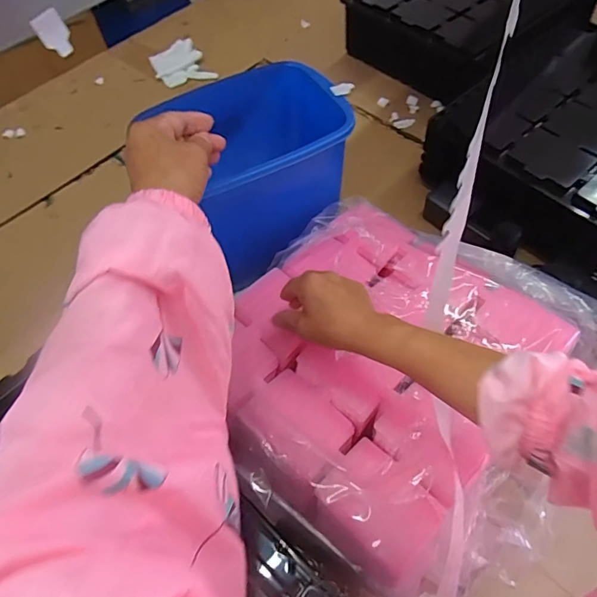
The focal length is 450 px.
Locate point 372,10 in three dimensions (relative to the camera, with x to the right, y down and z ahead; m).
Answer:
(0.142, -0.550, 0.866)

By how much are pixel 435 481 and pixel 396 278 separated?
0.221 metres

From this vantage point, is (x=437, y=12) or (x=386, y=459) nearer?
(x=386, y=459)

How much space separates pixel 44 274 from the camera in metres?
0.760

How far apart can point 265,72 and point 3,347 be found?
22.15 inches

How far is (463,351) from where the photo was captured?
353 mm

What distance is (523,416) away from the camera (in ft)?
0.982

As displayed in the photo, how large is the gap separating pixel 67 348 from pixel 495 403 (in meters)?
0.267

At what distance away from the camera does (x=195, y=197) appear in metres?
0.326

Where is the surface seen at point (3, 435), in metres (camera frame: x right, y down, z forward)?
(-0.126, 0.058, 0.193)

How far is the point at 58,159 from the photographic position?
2.957 ft

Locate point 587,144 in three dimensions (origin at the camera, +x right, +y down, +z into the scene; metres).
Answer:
(0.403, -0.215, 0.632)

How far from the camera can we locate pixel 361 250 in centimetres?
55.4

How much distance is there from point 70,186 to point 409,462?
0.771 m

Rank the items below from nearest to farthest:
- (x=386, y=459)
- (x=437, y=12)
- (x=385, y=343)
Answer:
(x=385, y=343), (x=386, y=459), (x=437, y=12)

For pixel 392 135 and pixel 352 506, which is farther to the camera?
pixel 392 135

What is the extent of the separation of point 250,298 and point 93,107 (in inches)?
27.78

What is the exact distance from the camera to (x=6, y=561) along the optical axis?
155mm

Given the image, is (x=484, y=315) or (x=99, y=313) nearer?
(x=99, y=313)

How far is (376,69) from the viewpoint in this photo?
944 mm

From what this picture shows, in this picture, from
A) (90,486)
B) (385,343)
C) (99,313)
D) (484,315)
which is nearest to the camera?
(90,486)

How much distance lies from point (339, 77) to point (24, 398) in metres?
0.926

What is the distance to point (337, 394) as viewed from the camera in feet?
1.489
